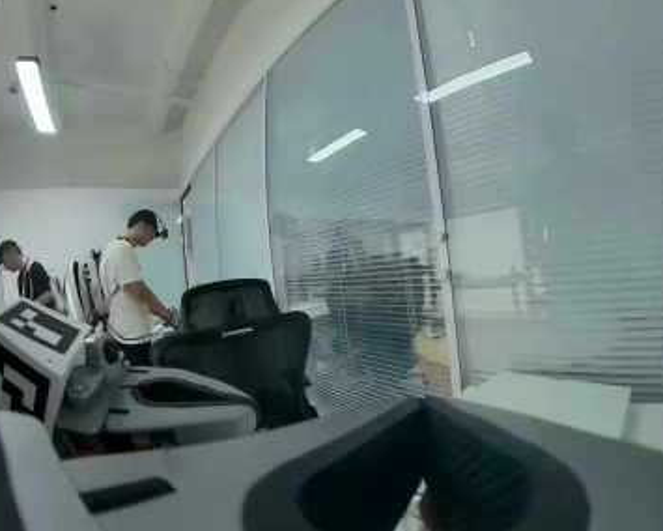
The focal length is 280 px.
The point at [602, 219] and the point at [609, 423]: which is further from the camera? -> The point at [602, 219] is more distant.
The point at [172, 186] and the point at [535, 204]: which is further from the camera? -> The point at [172, 186] is more distant.
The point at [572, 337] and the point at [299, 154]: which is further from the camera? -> The point at [299, 154] is more distant.
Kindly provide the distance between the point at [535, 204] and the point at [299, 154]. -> Best guess: 107.5 centimeters.
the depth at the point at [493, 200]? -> 59.6 centimeters.
